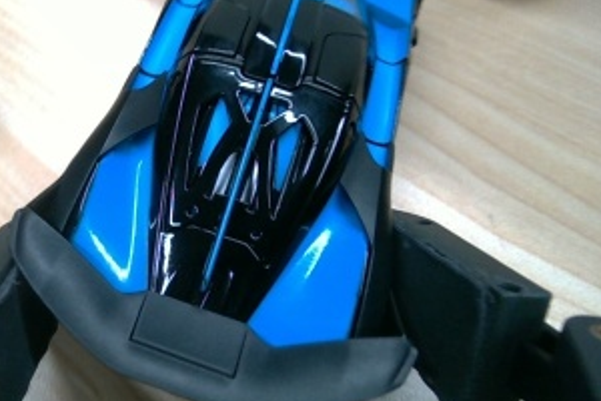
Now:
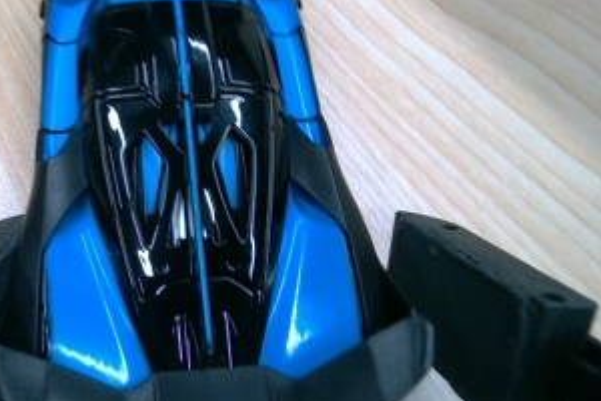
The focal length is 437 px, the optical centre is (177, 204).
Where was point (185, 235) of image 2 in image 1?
moved
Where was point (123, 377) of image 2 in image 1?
moved
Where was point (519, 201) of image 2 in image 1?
hidden
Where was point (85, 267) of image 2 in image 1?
moved
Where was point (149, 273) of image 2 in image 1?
moved
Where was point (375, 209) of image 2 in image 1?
hidden
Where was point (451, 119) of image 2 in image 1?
hidden
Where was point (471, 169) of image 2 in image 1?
hidden
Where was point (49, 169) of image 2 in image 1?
moved
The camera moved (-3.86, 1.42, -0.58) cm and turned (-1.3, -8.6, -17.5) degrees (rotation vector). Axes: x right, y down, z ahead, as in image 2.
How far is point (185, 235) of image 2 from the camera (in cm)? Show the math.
Same point in image 1: it moved, so can't triangulate
Depth ~ 7.1 cm
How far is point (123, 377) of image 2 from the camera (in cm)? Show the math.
Same point in image 1: it moved, so can't triangulate
Depth ~ 6.4 cm
